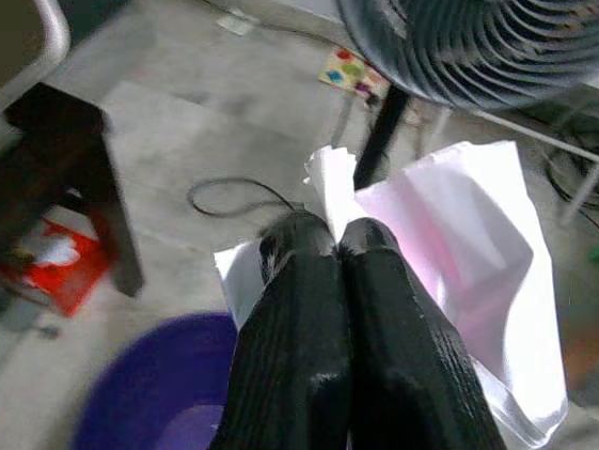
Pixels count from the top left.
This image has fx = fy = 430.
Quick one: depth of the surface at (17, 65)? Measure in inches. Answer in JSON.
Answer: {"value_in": 13.7}
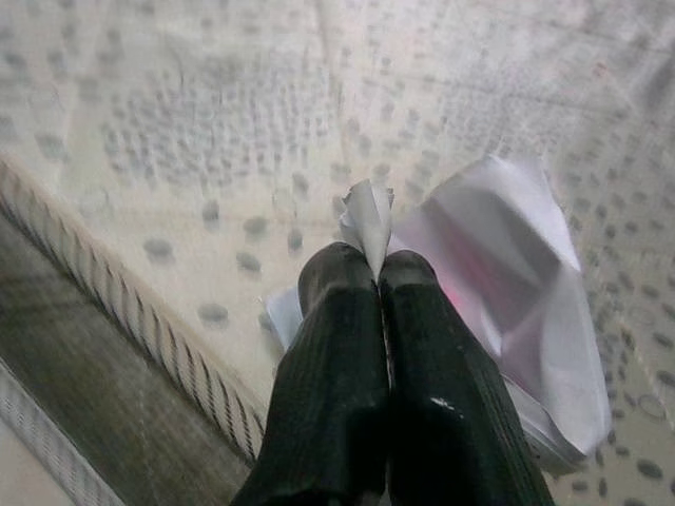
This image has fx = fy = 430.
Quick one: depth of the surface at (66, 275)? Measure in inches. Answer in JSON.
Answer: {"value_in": 5.2}
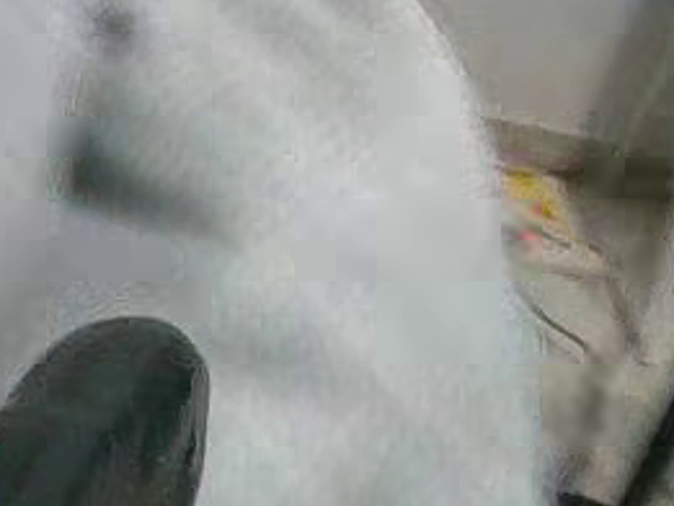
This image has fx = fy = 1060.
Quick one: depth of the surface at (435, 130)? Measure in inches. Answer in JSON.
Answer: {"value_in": 9.0}
